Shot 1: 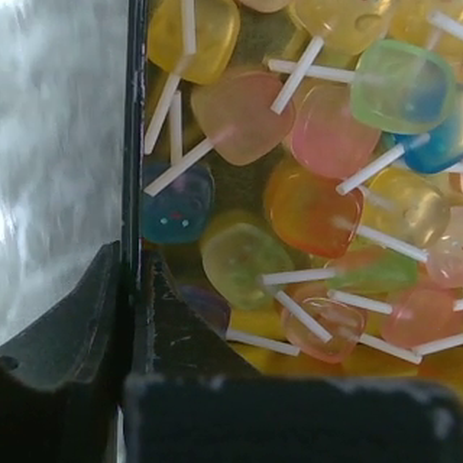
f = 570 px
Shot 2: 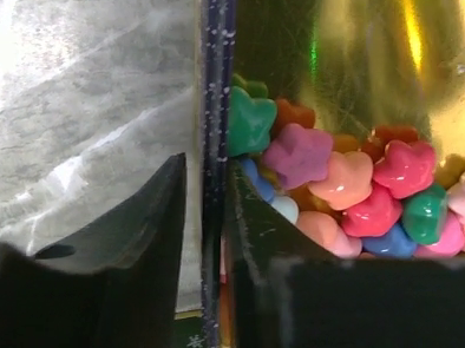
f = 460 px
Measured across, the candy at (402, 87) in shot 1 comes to 3 centimetres.
